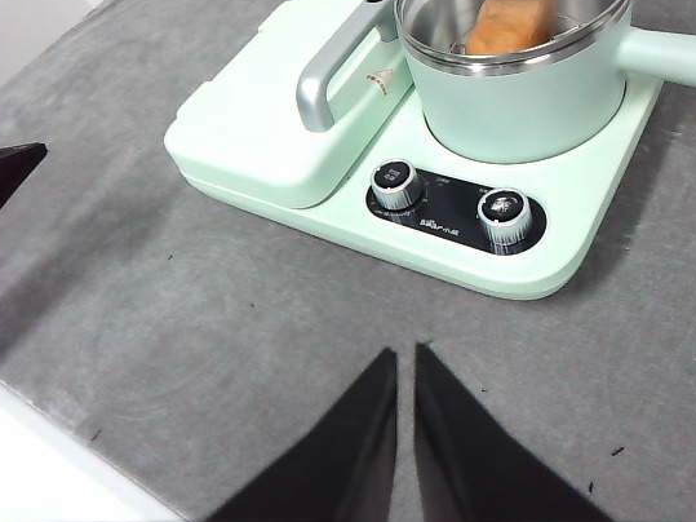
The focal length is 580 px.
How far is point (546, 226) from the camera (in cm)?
37.3
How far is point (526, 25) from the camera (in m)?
0.373
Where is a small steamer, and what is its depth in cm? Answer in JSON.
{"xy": [515, 100], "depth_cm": 36.5}
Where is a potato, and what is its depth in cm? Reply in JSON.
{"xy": [509, 23], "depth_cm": 37.6}
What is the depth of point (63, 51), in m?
0.820
